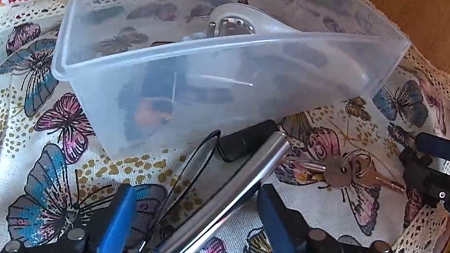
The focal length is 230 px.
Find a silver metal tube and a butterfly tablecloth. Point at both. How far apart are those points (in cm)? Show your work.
Silver metal tube: pixel (236, 195), depth ≈ 11.1 cm
Butterfly tablecloth: pixel (19, 172), depth ≈ 11.5 cm
Gap in the image plane ≈ 13.2 cm
Depth gap = 11.5 - 11.1 = 0.4 cm
Total distance = √(gap in the image plane² + depth gap²) = √(13.2² + 0.4²) = 13.2 cm
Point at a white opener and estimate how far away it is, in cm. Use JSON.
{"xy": [236, 22], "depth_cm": 17.5}
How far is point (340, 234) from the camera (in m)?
0.111
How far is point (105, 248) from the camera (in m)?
0.070
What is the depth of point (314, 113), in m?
0.168
